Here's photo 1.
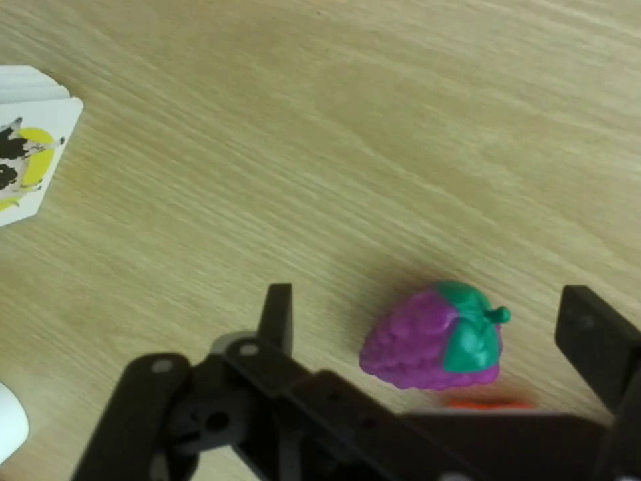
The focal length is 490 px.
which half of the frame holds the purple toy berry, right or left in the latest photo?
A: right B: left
A
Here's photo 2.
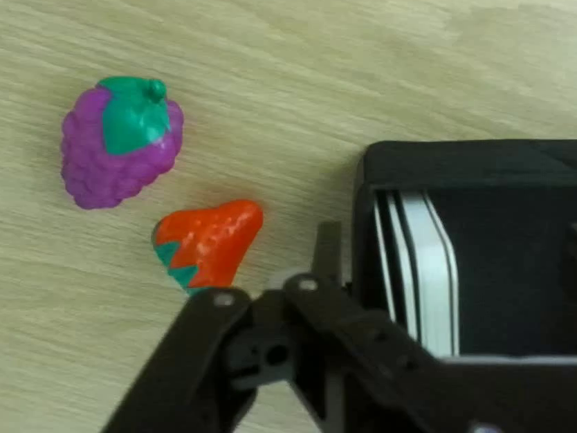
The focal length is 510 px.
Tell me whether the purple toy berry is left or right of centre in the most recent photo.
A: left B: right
A
